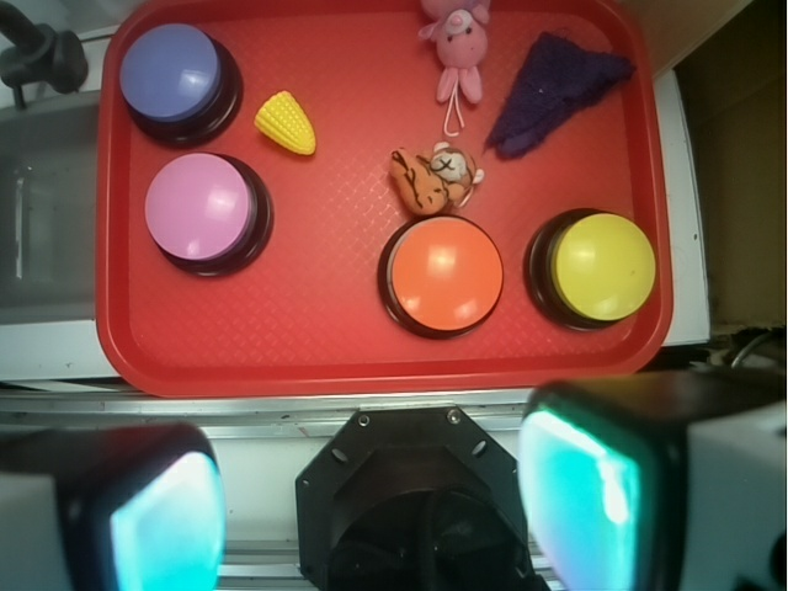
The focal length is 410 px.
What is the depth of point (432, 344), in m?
0.288
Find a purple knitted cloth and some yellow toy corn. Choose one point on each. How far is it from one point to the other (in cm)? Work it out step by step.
Purple knitted cloth: pixel (554, 86), depth: about 27.5 cm
Yellow toy corn: pixel (285, 122), depth: about 27.5 cm
Offset across the image: about 19.0 cm
Depth offset = 27.5 - 27.5 = 0.0 cm
Straight-line distance = sqrt(offset across the image^2 + depth offset^2) = sqrt(19.0^2 + 0.0^2) = 19.0 cm
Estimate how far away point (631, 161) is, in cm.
29.6
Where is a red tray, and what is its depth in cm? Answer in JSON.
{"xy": [331, 333], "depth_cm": 28.6}
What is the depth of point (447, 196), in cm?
26.4
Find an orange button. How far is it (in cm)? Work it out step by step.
Pixel: (443, 273)
Edges: (437, 218), (456, 329)
Span in pixels = sqrt((456 - 437)^2 + (329 - 218)^2) = 113 px
Actual span: about 7.2 cm
Depth = focal length * actual span / span in pixels = 410 * 7.2 / 113 = 26.1 cm
